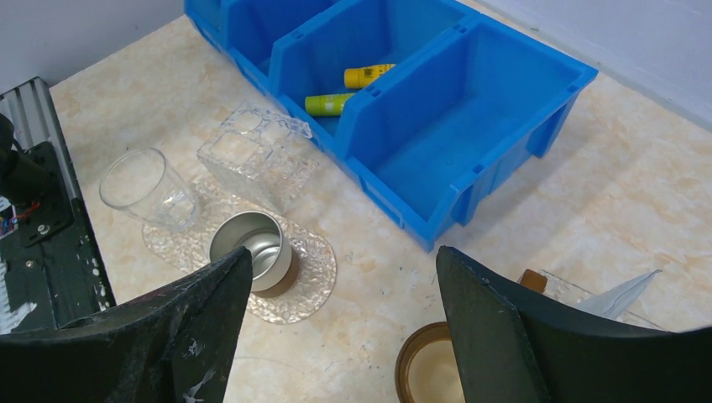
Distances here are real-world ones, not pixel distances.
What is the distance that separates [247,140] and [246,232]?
11.6 cm

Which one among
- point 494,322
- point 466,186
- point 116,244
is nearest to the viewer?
point 494,322

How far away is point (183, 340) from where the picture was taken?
8.7 cm

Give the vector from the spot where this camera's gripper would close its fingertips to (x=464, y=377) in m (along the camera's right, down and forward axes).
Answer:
(0.039, 0.036, -0.032)

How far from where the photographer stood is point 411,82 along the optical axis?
1.360ft

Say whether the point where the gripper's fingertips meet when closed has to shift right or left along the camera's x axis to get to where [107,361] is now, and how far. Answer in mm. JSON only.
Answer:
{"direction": "left", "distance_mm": 37}

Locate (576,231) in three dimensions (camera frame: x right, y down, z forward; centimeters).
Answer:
(24.5, 3.0, 40.1)

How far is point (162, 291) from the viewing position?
96 millimetres

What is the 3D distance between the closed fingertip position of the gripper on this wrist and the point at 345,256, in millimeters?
284

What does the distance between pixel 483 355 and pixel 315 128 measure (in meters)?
0.39

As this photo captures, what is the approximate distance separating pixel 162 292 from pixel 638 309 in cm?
42.7

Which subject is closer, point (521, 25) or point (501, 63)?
point (501, 63)

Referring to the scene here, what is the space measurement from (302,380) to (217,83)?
49.6cm

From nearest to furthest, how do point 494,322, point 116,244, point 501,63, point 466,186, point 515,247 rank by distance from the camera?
point 494,322 → point 466,186 → point 515,247 → point 501,63 → point 116,244

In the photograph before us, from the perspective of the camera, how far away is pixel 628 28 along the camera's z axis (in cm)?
48.0

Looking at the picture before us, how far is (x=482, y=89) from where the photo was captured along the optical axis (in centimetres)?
49.1

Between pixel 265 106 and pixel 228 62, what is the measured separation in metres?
0.14

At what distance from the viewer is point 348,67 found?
547mm

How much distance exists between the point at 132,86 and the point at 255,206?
391mm

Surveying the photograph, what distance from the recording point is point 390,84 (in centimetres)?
39.9

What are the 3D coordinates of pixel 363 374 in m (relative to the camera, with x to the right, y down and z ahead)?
(0.008, 0.171, 0.365)

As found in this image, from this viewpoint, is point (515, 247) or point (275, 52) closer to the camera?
point (515, 247)

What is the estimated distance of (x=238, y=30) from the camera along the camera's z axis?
21.95 inches

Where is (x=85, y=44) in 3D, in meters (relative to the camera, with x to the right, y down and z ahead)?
(-0.547, -0.323, 0.724)

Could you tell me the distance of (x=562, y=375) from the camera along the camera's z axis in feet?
0.21

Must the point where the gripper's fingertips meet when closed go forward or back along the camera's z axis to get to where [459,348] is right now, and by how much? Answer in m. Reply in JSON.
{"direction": "back", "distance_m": 0.028}

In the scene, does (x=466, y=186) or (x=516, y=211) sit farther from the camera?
(x=516, y=211)
